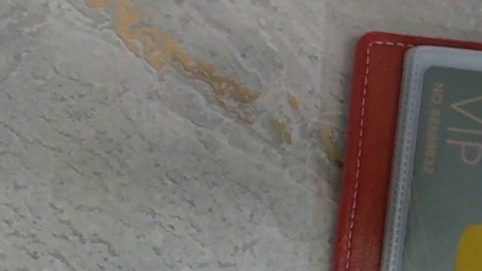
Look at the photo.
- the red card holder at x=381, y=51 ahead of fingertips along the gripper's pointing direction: 6.3 centimeters
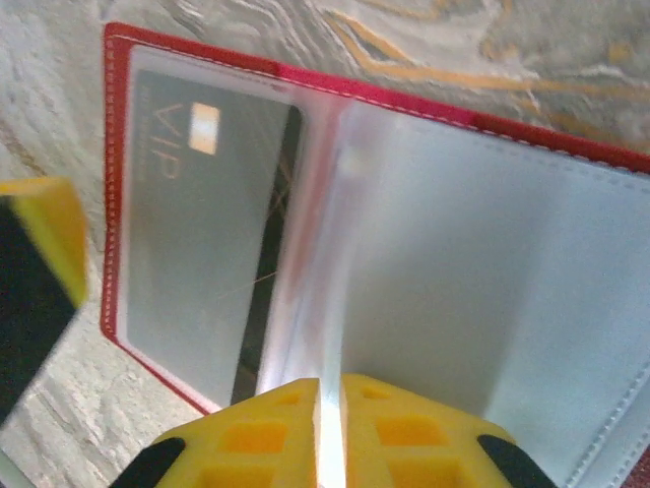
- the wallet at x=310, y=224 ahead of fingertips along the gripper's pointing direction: 2.1 centimeters
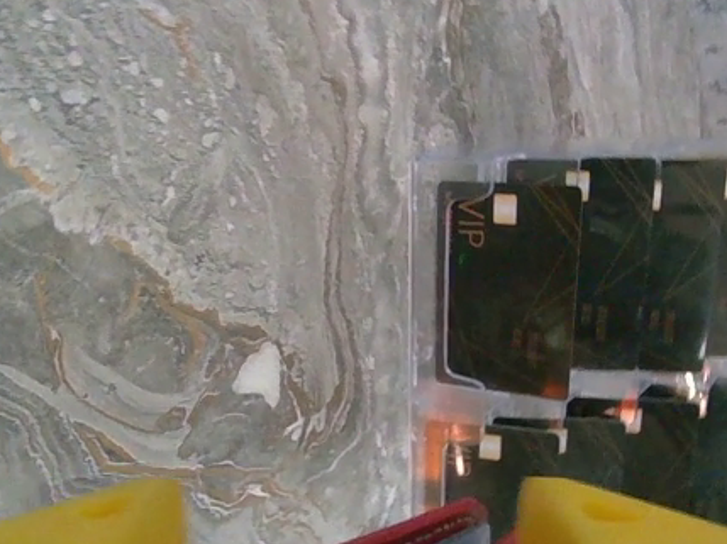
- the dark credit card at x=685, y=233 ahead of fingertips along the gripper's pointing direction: 17.2 centimeters
